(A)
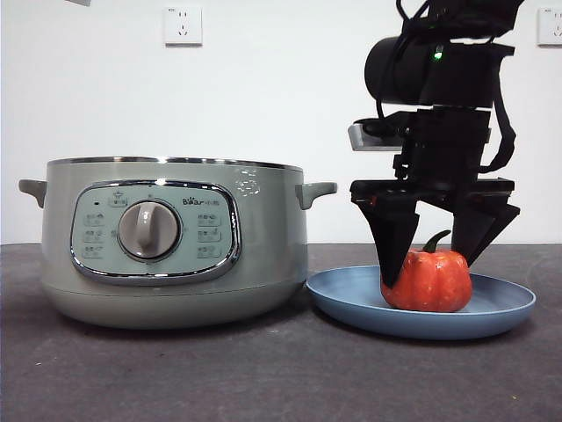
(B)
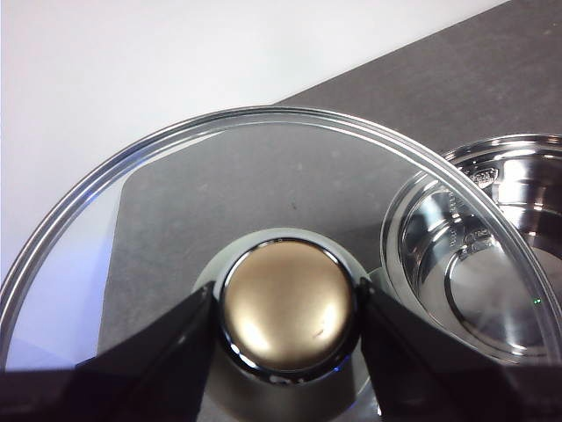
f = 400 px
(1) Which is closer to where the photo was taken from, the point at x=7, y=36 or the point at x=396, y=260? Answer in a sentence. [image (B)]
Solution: Out of the point at x=7, y=36 and the point at x=396, y=260, closest to the camera is the point at x=396, y=260.
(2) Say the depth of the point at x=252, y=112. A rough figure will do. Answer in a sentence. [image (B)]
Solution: The distance from the camera to the point at x=252, y=112 is 158 mm.
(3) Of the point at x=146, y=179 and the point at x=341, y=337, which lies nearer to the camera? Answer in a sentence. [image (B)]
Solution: Between the point at x=341, y=337 and the point at x=146, y=179, the nearer to the camera turns out to be the point at x=341, y=337.
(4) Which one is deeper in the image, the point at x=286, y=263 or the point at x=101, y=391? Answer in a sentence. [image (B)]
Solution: When the point at x=101, y=391 and the point at x=286, y=263 are compared by camera distance, the farther is the point at x=286, y=263.
